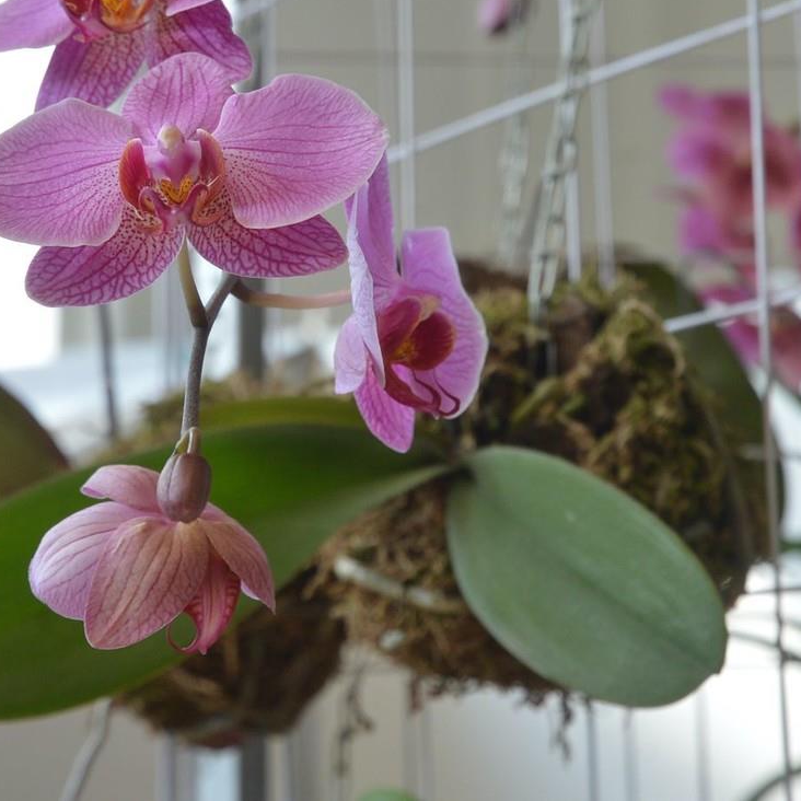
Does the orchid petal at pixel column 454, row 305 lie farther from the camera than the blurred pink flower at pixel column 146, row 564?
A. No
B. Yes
B
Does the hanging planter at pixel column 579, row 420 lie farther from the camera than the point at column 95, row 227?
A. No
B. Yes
B
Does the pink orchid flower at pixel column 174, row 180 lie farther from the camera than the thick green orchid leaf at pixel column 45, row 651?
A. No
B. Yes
A
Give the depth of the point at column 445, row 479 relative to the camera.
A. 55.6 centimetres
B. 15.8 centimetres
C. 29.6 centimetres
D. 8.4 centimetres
A
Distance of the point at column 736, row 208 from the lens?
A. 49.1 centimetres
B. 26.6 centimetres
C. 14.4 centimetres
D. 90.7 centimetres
D
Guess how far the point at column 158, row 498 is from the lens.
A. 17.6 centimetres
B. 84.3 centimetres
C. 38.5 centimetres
C
